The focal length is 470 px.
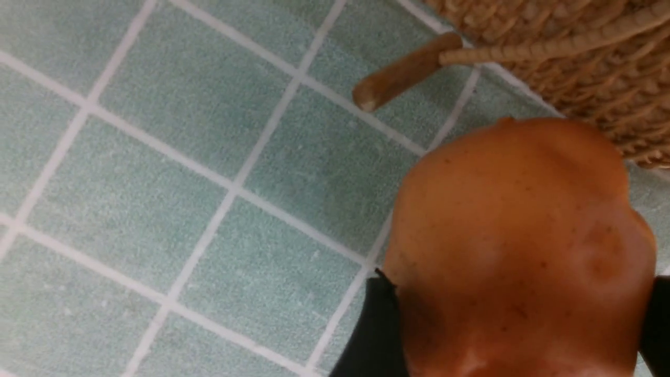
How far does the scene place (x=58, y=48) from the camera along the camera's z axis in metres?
0.144

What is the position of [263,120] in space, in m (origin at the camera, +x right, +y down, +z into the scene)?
(-0.025, -0.025, 0.157)

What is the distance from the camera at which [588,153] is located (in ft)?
0.347

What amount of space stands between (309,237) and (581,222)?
0.088 m

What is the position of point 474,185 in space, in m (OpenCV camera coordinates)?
(0.030, -0.002, 0.105)

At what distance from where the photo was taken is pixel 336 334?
16.3cm

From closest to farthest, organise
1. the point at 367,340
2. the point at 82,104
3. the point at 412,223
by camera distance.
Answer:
the point at 367,340, the point at 412,223, the point at 82,104

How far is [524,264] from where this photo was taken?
0.097 meters

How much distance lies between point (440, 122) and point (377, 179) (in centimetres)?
3.0

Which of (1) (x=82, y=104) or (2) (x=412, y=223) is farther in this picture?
(1) (x=82, y=104)

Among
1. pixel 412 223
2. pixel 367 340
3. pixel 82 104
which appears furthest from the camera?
pixel 82 104

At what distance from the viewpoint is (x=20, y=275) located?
14.3 centimetres

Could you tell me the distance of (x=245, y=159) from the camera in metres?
0.156

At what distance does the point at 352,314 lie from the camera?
163 mm

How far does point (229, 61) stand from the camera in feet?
0.507

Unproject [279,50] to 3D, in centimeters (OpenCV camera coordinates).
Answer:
(-2.0, -4.8, 15.8)

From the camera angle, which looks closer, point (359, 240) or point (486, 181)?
point (486, 181)

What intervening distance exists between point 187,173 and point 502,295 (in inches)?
4.06

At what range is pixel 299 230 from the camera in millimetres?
160

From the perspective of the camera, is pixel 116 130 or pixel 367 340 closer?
pixel 367 340

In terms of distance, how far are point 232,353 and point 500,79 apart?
130 mm
